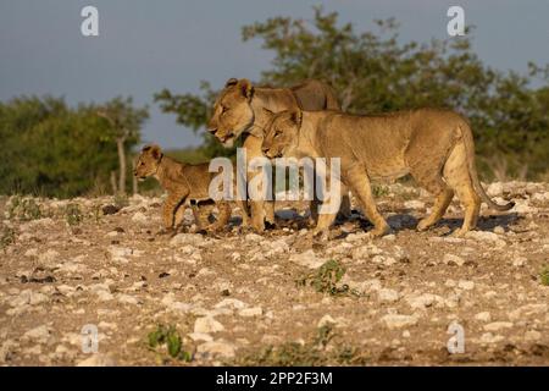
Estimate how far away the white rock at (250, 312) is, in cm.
1659.4
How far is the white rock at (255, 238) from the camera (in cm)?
2267.2
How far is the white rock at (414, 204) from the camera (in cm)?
2676.6
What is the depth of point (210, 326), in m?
15.719
